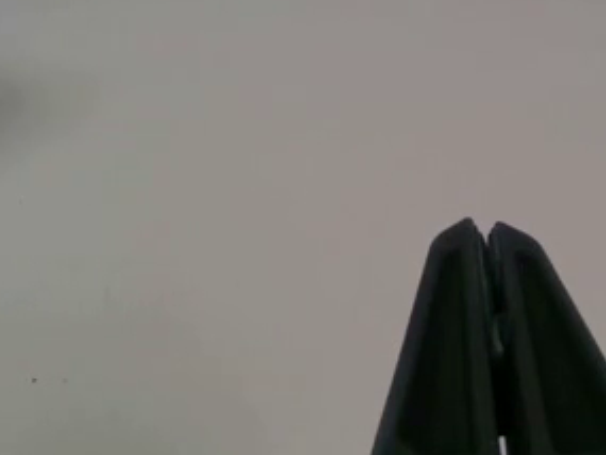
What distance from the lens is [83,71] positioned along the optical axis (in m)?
0.52

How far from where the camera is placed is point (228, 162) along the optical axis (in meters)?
0.44

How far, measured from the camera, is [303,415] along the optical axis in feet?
1.05

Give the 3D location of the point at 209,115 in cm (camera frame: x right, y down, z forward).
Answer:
(-5.8, -7.2, 47.6)

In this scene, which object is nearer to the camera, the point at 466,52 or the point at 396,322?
the point at 396,322

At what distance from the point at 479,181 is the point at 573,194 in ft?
0.18

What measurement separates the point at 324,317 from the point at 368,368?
3.8 centimetres

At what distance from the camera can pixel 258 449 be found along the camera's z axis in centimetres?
31.3

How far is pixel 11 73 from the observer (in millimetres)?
529

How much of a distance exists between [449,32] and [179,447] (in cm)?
35.3

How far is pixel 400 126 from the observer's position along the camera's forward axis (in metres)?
0.45

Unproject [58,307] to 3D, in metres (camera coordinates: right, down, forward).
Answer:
(-0.122, 0.042, 0.384)

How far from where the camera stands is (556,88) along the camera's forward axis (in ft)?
1.51

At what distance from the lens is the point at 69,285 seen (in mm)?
392

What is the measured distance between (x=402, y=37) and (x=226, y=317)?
0.874ft

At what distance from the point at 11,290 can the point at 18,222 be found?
0.05 meters

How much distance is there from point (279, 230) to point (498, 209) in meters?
0.13

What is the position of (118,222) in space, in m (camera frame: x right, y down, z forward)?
(-0.101, -0.002, 0.419)

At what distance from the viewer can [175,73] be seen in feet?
1.67

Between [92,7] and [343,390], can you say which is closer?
[343,390]

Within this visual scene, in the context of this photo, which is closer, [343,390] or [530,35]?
[343,390]
